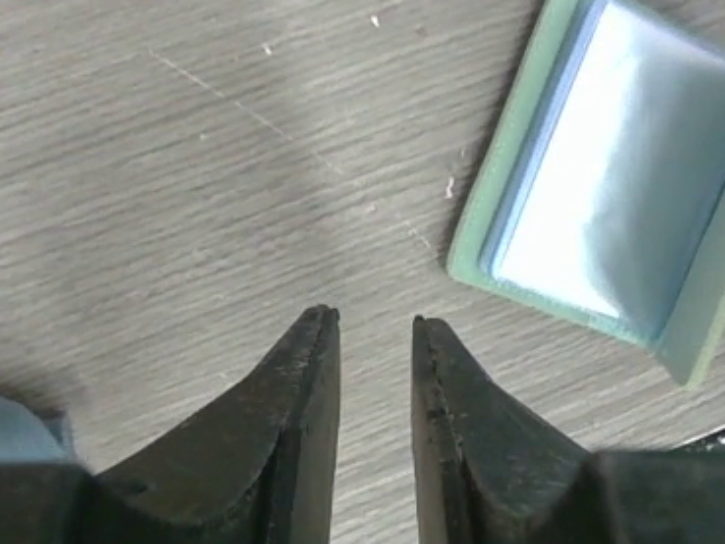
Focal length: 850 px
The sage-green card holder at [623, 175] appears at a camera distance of 27.7 cm.
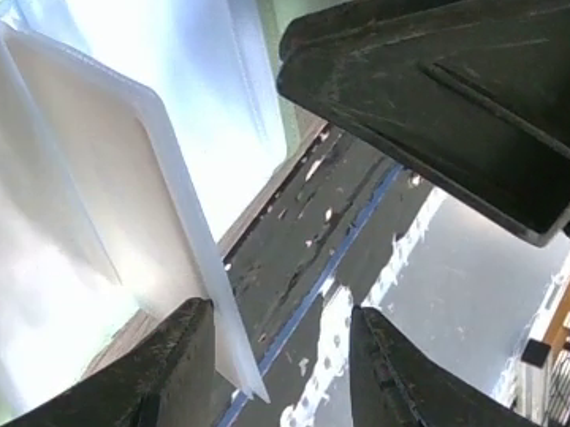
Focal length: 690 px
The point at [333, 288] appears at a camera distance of 32.0 cm.
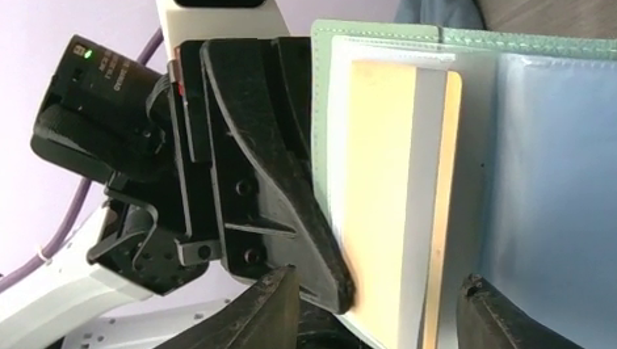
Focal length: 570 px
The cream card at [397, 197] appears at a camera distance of 15.4 cm.
